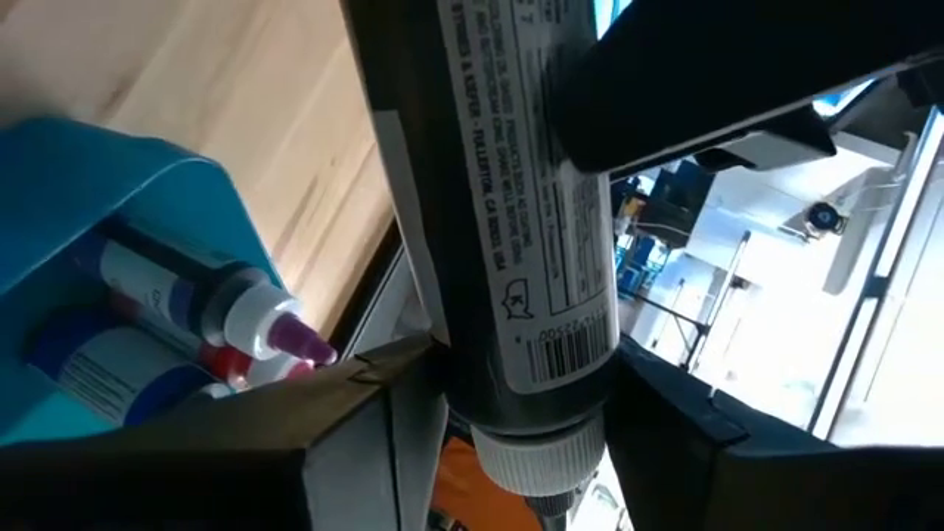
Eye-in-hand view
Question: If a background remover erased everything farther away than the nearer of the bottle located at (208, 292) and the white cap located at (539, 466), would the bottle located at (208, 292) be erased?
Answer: Yes

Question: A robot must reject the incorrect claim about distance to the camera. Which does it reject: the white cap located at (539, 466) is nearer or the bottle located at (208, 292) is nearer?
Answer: The bottle is nearer

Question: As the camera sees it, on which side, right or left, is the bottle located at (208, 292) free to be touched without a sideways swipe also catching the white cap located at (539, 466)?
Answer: Left

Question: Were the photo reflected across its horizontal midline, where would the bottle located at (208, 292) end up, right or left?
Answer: Left

